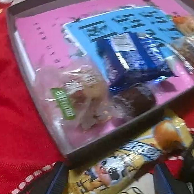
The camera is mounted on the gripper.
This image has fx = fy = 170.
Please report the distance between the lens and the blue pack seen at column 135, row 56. The camera is 0.152 m from the blue pack seen at column 135, row 56.
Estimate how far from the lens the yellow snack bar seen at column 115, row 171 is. Maybe 0.104 m.
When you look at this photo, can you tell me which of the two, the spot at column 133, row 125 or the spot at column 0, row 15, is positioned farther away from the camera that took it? The more distant is the spot at column 0, row 15.
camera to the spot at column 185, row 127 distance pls 0.124 m from the camera.
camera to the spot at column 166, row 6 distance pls Depth: 0.264 m.
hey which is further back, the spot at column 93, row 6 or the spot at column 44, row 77 The more distant is the spot at column 93, row 6.
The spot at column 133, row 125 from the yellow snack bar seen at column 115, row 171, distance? approx 0.034 m
